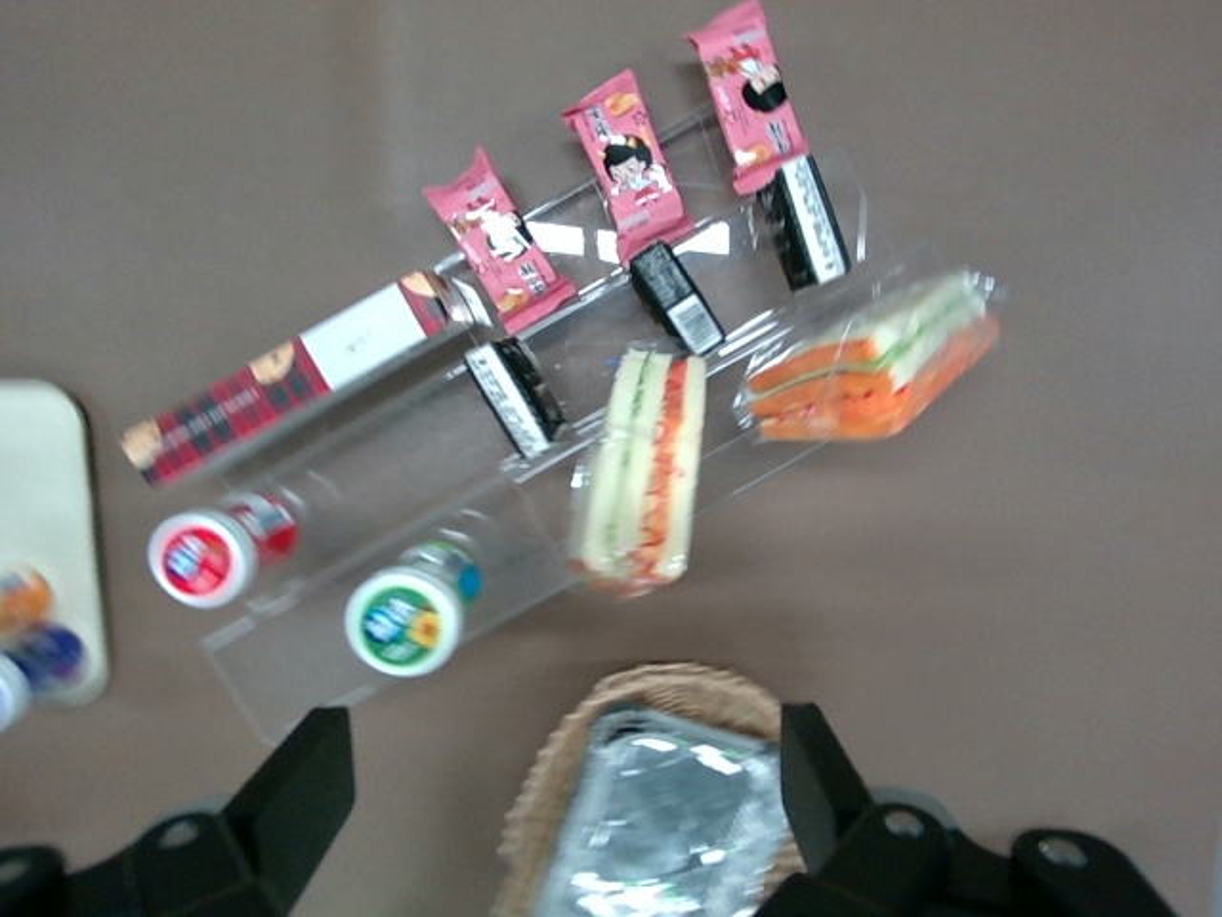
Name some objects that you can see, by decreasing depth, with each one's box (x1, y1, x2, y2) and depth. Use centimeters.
1. white tray: [0, 380, 109, 705], 60.5 cm
2. wicker basket: [493, 663, 802, 917], 59.8 cm
3. clear acrylic display stand: [202, 107, 867, 741], 59.8 cm
4. clear silver plastic package: [535, 705, 789, 917], 56.9 cm
5. pink snack packet: [424, 147, 575, 334], 51.6 cm
6. pink snack packet: [687, 0, 810, 195], 50.7 cm
7. pink snack packet: [563, 71, 693, 266], 50.6 cm
8. black snack package: [464, 338, 565, 458], 44.9 cm
9. black snack package: [630, 241, 726, 355], 44.2 cm
10. black snack package: [758, 155, 852, 290], 44.1 cm
11. wrapped sandwich: [571, 348, 705, 596], 37.4 cm
12. wrapped sandwich: [739, 271, 999, 441], 34.4 cm

